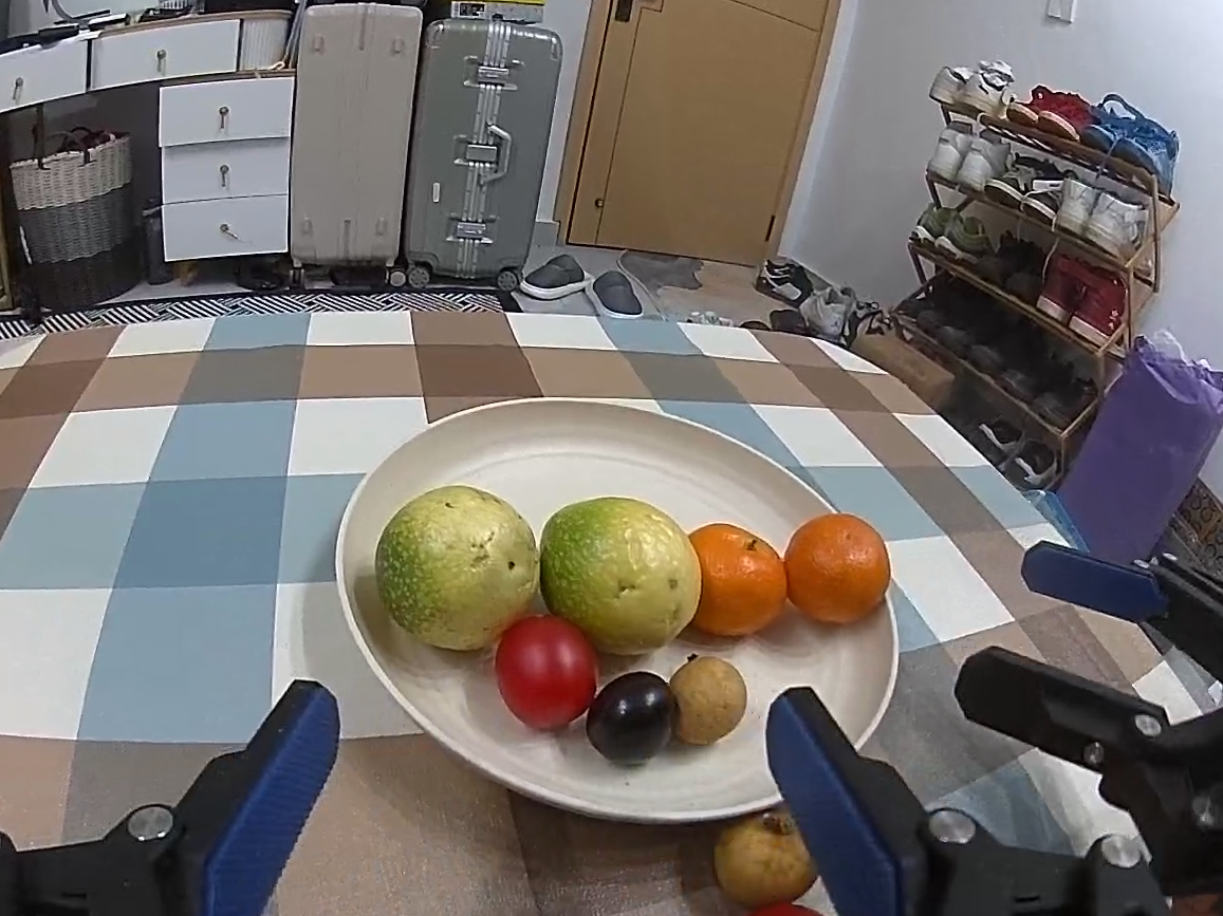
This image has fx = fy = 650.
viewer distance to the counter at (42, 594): 21.3 cm
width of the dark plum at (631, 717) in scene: 3.1 cm
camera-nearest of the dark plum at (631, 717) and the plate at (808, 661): the dark plum
